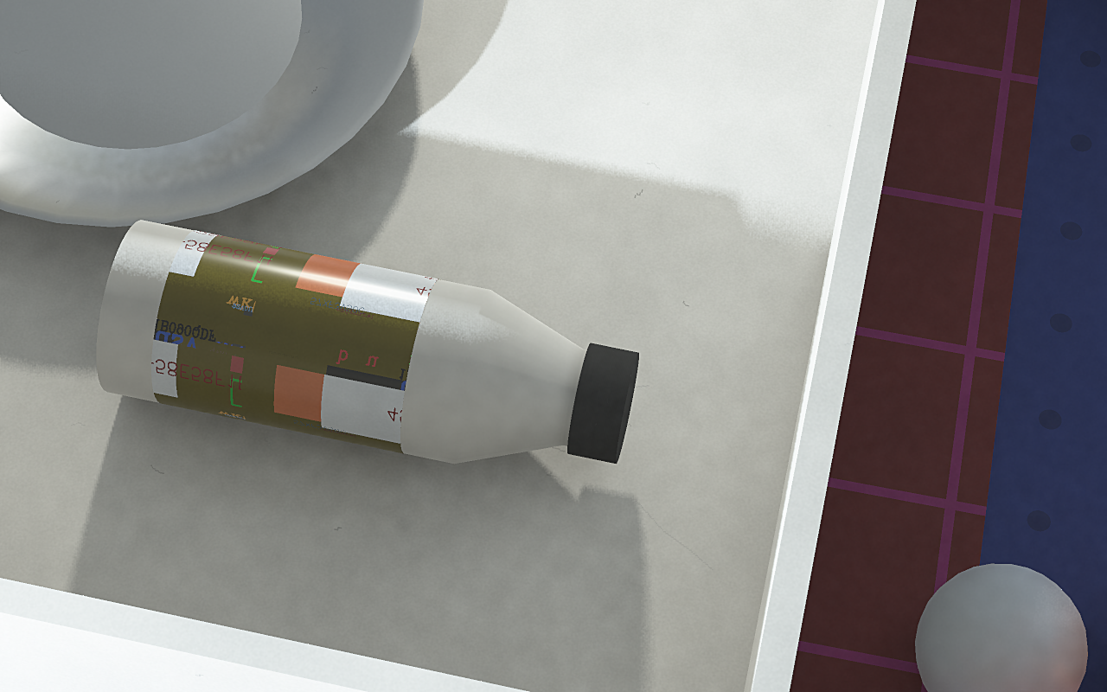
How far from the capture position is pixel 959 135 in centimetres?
72.9

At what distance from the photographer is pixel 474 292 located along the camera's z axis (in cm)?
64.3

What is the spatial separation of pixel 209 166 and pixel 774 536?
19.4 cm

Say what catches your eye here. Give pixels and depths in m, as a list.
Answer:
- bottle [350, 352]: 0.631 m

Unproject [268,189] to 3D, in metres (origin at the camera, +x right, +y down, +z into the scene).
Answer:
(-0.080, -0.044, 0.687)

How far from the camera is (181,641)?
0.51 metres

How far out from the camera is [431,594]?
25.36 inches

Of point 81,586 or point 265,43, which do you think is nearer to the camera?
point 81,586

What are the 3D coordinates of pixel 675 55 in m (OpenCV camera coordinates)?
(0.037, -0.087, 0.739)

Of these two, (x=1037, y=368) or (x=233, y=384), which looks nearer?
(x=233, y=384)

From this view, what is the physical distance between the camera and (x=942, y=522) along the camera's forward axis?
66.1 centimetres

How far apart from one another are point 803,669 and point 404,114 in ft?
0.68

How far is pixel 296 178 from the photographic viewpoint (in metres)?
0.71

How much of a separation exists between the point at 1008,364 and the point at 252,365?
0.21 metres

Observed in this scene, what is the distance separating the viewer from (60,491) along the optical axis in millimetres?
657

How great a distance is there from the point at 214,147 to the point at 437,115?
0.218 feet

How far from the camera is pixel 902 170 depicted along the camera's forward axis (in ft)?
2.37

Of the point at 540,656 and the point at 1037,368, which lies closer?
the point at 540,656
